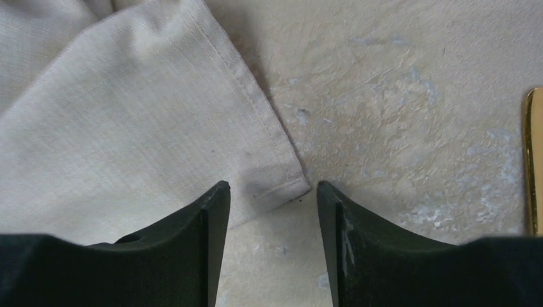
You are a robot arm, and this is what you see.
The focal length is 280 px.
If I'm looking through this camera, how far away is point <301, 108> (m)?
0.149 metres
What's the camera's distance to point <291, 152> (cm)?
15.3 centimetres
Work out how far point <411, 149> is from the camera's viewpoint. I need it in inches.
5.5 inches
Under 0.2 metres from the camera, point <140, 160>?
yep
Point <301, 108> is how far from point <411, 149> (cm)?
6.0 centimetres
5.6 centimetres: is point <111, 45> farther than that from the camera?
yep
